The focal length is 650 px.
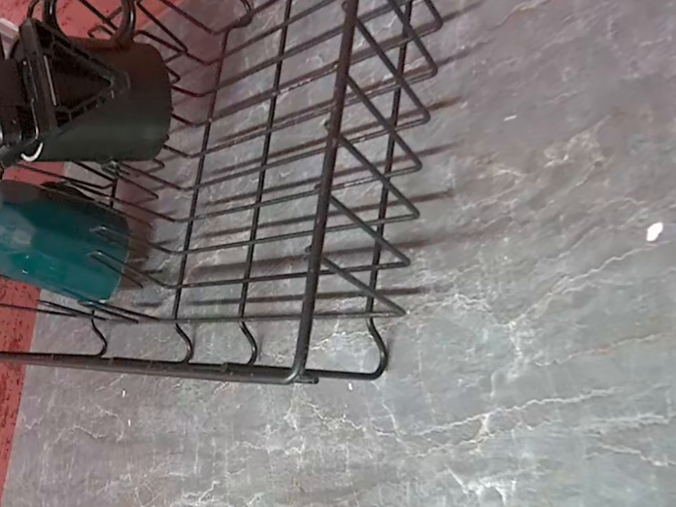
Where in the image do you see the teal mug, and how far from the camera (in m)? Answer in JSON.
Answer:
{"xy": [52, 244], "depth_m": 0.513}

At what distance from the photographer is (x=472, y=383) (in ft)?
1.119

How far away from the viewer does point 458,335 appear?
35.5 cm

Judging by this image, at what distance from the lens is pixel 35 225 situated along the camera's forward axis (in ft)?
1.655

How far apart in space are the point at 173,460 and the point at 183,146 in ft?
0.874

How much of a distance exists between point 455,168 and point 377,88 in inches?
3.18

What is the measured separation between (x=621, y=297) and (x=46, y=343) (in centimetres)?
60.9

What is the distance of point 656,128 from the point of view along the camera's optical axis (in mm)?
322

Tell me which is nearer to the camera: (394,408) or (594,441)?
(594,441)

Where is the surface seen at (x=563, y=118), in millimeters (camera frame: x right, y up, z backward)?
(107, 58, -355)

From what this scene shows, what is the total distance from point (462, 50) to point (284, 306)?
0.590ft

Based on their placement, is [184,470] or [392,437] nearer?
[392,437]

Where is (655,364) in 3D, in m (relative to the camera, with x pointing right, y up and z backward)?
(0.129, -0.046, -0.290)

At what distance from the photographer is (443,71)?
16.39 inches

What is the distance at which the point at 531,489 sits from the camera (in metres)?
0.304

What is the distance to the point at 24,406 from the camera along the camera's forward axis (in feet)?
2.289

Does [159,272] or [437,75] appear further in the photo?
[159,272]

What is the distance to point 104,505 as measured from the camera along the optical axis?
21.04 inches
